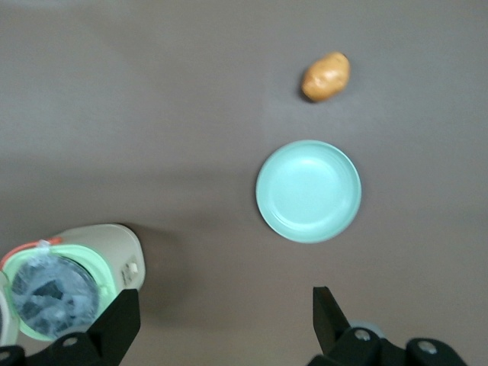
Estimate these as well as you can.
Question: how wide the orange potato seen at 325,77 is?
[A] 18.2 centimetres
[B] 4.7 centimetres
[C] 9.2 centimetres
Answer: [C]

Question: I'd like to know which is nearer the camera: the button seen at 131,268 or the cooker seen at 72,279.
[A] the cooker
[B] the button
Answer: [A]

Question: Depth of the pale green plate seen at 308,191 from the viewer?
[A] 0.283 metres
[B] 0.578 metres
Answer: [B]

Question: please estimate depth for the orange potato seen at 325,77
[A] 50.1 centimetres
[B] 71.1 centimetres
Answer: [A]

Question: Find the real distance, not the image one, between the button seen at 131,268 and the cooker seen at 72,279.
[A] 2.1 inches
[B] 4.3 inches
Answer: [B]

